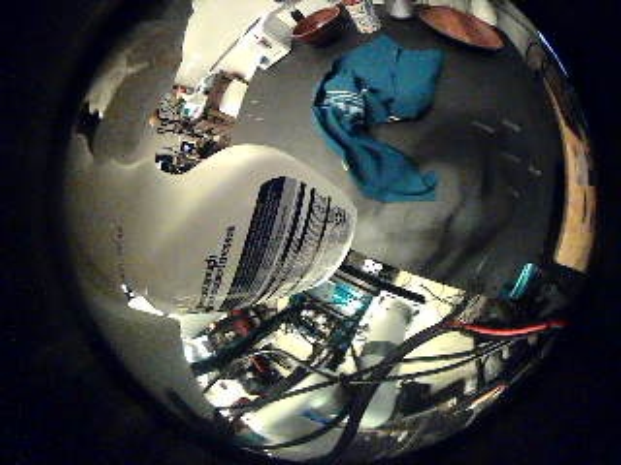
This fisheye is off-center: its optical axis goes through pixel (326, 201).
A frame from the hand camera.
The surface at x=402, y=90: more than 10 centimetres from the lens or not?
yes
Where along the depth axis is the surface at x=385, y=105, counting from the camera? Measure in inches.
around 10.0 inches
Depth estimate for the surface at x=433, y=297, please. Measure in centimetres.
around 81.2 centimetres
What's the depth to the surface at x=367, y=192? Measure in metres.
around 0.279 metres
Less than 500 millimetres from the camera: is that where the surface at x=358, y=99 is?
yes
